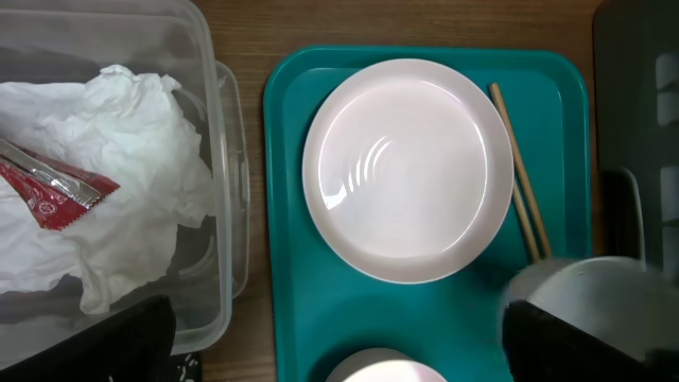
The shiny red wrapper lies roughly 21.1 cm from the fingertips.
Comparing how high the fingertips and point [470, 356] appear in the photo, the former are higher.
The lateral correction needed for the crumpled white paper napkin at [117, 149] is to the left.
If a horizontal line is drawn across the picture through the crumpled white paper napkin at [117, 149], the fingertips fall below it.
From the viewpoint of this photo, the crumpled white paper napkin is 23.5 cm away.
